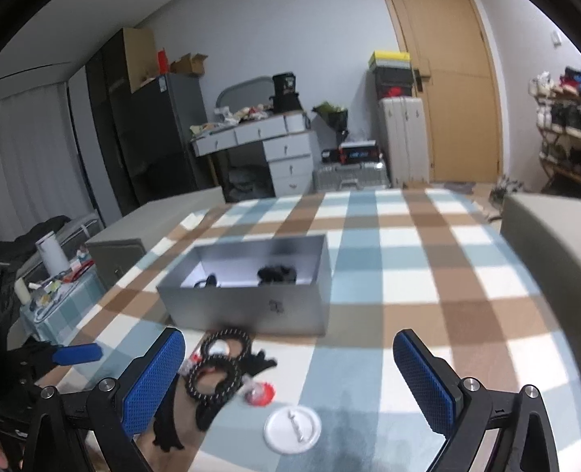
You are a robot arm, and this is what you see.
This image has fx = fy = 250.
Depth comparison of the spot at pixel (364,87) and the spot at pixel (449,381): the farther is the spot at pixel (364,87).
Depth comparison of the spot at pixel (258,69) and the spot at pixel (330,245): the farther is the spot at pixel (258,69).
Depth comparison of the spot at pixel (134,87) and the spot at pixel (205,315): the farther is the spot at pixel (134,87).
In this image, the depth of the spot at pixel (293,51) is roughly 1.7 m.
Between the spot at pixel (364,87) and the spot at pixel (449,381), the distance is 2.2 m.
